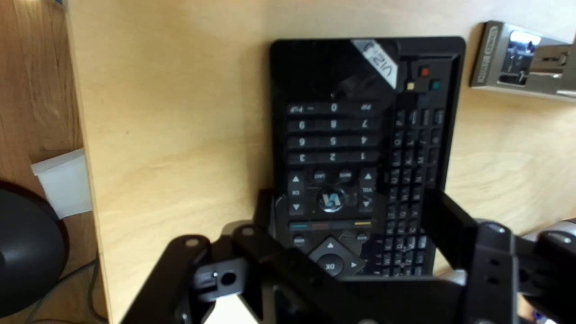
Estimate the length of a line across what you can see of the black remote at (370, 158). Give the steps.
Physical span: about 8.3 cm
Edges: (274, 159), (448, 158)
Span in pixels = sqrt((448 - 274)^2 + (159 - 158)^2) = 174 px
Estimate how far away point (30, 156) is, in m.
0.742
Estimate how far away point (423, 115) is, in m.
0.148
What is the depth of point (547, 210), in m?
0.289
